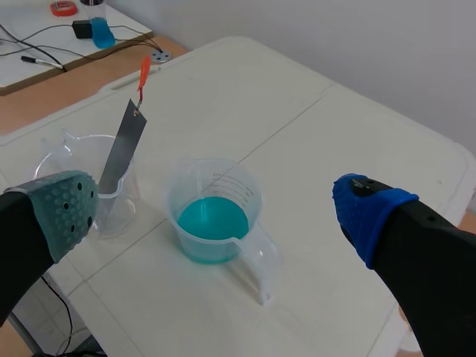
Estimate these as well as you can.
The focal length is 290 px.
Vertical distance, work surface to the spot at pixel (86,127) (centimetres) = 0.0
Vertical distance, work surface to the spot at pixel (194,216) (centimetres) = 2.4
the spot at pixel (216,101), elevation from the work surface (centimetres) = 0.0
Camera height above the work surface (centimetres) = 31.7
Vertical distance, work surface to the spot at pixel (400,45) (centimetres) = 5.2
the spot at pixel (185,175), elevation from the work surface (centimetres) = 7.4
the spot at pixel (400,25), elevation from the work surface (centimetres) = 8.5
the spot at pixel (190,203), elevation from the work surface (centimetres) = 3.1
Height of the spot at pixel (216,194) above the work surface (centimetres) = 3.7
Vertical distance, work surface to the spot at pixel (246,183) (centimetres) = 7.0
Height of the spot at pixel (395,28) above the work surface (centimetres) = 7.5
